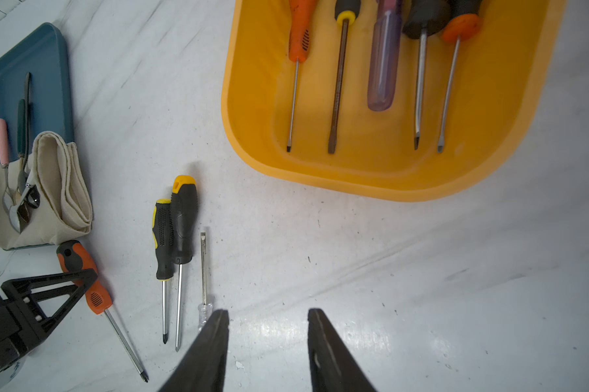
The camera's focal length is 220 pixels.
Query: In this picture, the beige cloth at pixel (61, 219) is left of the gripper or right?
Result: left
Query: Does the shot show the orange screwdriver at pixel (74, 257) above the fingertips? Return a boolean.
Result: True
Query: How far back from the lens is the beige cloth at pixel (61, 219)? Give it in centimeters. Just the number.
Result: 27.7
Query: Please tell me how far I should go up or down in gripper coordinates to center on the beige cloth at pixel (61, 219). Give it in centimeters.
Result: down by 6.1
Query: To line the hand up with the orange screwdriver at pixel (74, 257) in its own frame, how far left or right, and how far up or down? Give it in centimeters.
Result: left by 25.0 / down by 10.4
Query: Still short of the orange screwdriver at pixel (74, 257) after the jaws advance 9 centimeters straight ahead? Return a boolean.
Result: True
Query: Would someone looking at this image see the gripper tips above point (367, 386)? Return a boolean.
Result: True
